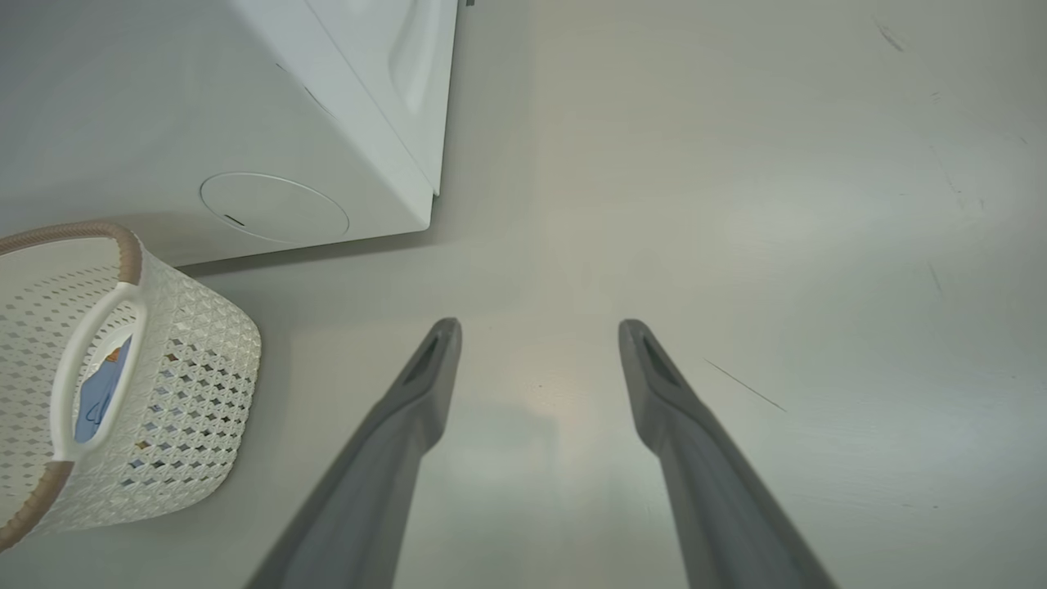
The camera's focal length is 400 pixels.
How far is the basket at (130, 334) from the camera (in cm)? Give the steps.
True size ≈ 21.7 cm
Edge pixels: (130, 231), (130, 521)
Apparent size = 521 - 231 = 290 px
Depth = focal length × true size / apparent size = 400 × 21.7 / 290 = 29.9 cm
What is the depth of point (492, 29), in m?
0.539
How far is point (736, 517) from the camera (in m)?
0.063
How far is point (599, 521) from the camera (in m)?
0.293
